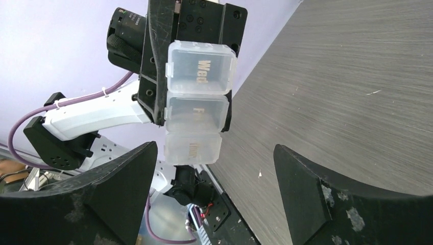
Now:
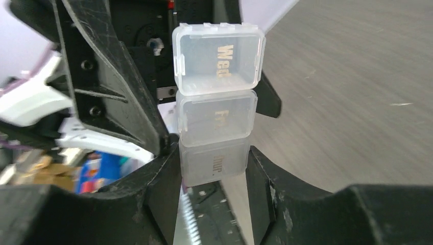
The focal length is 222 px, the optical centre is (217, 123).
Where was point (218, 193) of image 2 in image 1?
[233, 215]
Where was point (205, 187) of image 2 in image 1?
[219, 213]
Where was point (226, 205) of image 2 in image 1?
[243, 224]
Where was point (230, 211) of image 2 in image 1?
[248, 229]
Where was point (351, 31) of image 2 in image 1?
[319, 52]
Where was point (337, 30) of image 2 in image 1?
[308, 54]
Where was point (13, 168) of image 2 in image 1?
hidden
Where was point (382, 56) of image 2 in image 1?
[347, 63]
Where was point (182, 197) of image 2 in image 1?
[198, 230]
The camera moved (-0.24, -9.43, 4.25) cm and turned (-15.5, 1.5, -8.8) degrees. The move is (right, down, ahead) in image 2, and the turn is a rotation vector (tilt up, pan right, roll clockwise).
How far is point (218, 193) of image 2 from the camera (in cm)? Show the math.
In image 1: (233, 215)
Lens distortion: small
With the camera's turn undone = (233, 215) rotated by (15.5, -1.5, 8.8) degrees = (217, 151)
Parallax in y = 151 - 193 = -42 px
Pixels from centre = 151 - 123 = 28 px
Depth = (focal length * move down - pixels from centre * move ahead) / parallax = (222 * (-9.43) - 28 * 4.25) / (-42) = (-2093.46 - 119) / (-42) = -2212.46 / (-42) = 52.7 cm
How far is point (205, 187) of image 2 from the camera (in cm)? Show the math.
In image 1: (219, 213)
Lens distortion: small
With the camera's turn undone = (219, 213) rotated by (15.5, -1.5, 8.8) degrees = (205, 148)
Parallax in y = 148 - 187 = -39 px
Pixels from centre = 148 - 123 = 25 px
Depth = (focal length * move down - pixels from centre * move ahead) / parallax = (222 * (-9.43) - 25 * 4.25) / (-39) = (-2093.46 - 106.25) / (-39) = -2199.71 / (-39) = 56.4 cm
